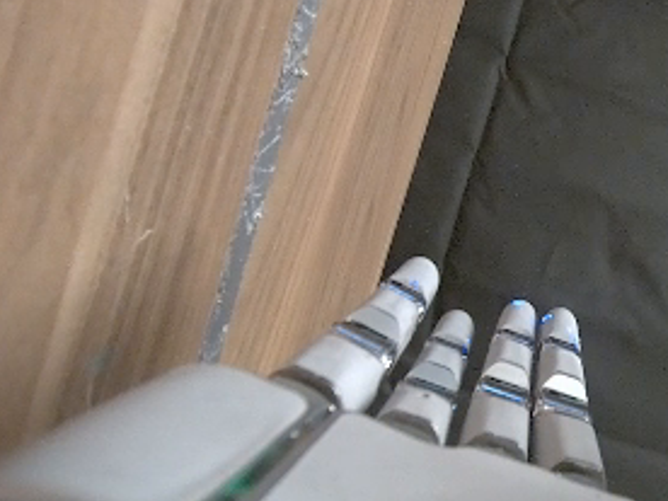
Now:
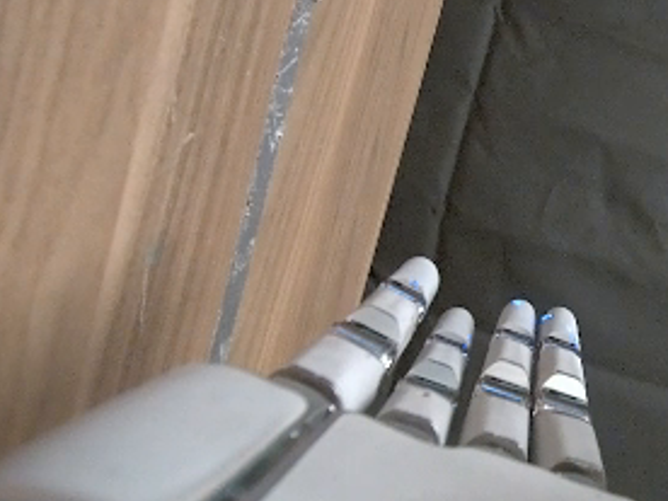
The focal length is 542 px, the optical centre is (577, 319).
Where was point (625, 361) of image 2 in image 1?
[629, 428]
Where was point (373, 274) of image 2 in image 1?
hidden
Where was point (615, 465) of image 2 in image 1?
out of view
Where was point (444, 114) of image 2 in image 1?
[444, 173]
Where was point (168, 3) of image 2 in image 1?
[117, 101]
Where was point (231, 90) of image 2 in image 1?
[197, 180]
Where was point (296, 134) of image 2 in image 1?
[278, 212]
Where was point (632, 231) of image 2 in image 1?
[637, 292]
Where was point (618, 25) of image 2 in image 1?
[623, 85]
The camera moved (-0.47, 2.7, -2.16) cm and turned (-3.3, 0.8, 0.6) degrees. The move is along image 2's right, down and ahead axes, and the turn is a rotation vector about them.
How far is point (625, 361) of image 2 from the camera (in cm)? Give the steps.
Same point in image 1: (629, 428)
Lens distortion: small, but non-square pixels can throw off triangulation
Estimated depth ≈ 56.1 cm
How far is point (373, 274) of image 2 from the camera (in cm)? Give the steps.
Same point in image 1: hidden, so can't triangulate
Estimated depth ≈ 52.3 cm
